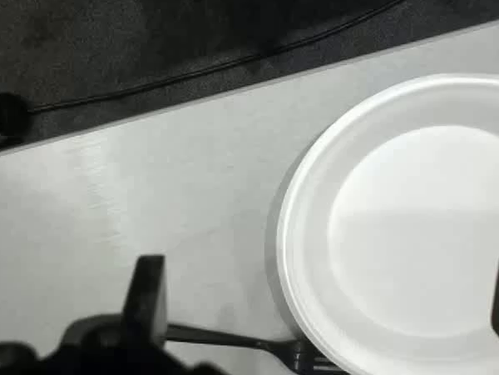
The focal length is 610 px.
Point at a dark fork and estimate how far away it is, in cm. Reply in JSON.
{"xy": [297, 352], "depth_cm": 45.5}
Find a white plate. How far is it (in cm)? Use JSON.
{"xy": [460, 173], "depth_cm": 41.7}
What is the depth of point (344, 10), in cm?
116.1
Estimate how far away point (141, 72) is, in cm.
120.5
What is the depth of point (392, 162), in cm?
41.8
